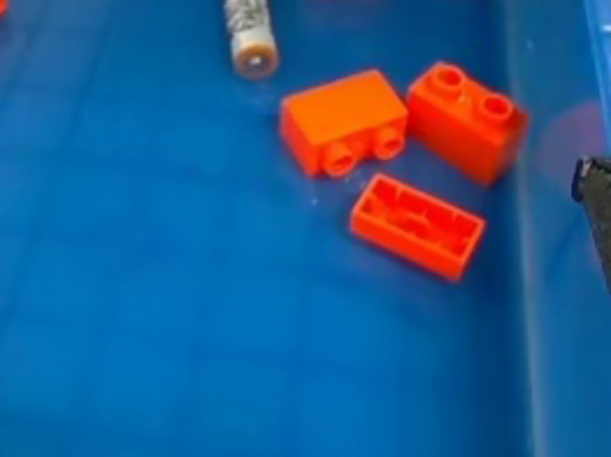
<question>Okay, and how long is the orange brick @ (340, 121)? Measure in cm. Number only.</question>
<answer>3</answer>
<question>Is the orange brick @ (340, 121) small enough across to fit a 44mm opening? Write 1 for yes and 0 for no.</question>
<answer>1</answer>
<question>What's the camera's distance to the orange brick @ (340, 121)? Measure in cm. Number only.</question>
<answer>25</answer>
